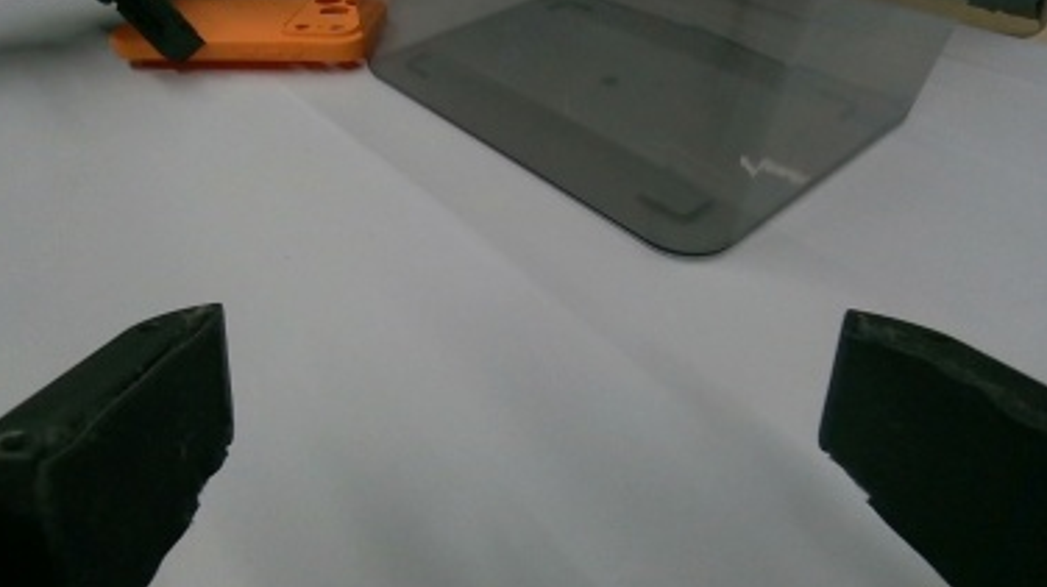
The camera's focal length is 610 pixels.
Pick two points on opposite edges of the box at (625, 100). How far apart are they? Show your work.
True span ≈ 21.1 cm
Edge pixels: (421, 100), (911, 100)
Span in the image = 911 − 421 = 490 px
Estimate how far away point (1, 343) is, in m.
0.209
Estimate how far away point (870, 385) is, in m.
0.081
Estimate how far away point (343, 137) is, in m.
0.287
